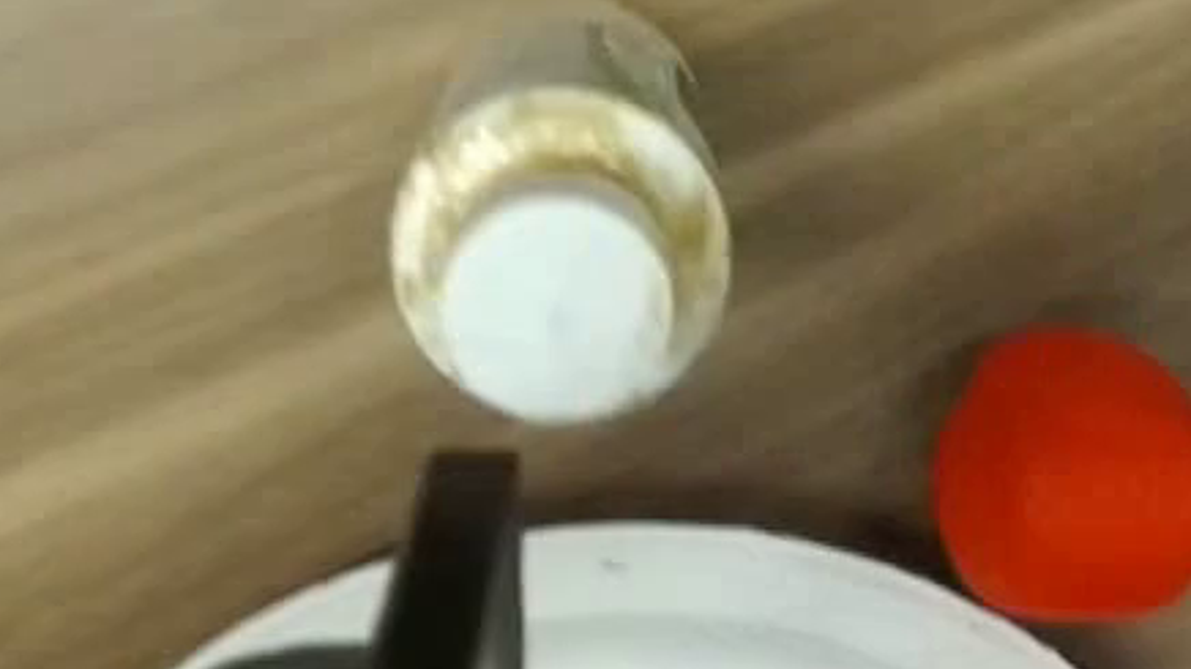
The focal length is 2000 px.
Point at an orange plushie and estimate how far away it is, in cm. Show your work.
Position in the image: (1083, 503)
Edges: (1083, 331), (1083, 621)
Span in the image = 621 - 331 = 290 px
Actual span ≈ 4.3 cm
Depth = focal length × actual span / span in the image = 2000 × 4.3 / 290 = 29.7 cm
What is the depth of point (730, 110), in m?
0.316
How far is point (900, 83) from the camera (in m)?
0.315
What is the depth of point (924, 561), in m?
0.340
